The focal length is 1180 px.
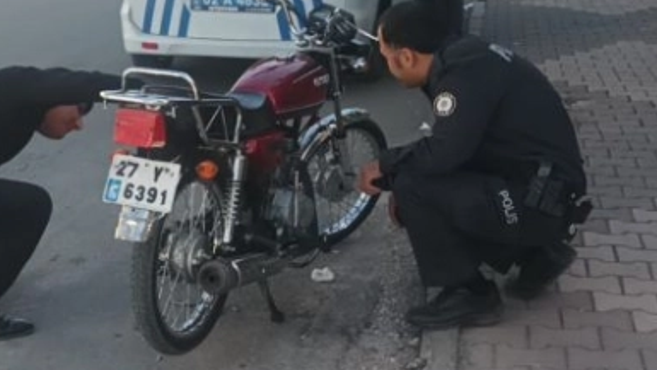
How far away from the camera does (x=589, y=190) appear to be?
597 centimetres

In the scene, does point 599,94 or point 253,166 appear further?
point 599,94

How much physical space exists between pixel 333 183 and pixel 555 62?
14.8ft

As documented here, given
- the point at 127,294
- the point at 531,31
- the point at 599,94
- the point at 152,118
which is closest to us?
the point at 152,118

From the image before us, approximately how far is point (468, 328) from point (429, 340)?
0.17 meters

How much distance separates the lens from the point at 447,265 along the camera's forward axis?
4.34 metres

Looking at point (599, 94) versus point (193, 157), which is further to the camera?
point (599, 94)

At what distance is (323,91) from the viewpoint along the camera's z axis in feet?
16.1

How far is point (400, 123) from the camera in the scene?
7.65m

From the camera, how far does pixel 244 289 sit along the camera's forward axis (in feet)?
16.2

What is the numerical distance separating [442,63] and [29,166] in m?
3.21

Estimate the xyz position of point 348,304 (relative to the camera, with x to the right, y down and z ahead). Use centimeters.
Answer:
(8, 49, 485)

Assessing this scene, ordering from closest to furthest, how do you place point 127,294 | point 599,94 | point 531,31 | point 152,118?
point 152,118 < point 127,294 < point 599,94 < point 531,31

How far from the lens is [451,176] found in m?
4.28

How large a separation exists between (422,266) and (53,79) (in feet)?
4.94

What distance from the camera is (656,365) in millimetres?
4086

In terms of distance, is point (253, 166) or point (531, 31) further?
point (531, 31)

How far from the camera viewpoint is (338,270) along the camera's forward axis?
5206mm

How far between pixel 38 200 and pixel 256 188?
0.81 meters

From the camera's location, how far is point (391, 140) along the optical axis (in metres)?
7.22

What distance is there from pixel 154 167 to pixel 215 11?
165 inches

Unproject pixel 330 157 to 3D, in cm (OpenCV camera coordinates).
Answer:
(1, -12, 511)

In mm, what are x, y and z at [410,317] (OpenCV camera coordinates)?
(306, 499, 4484)
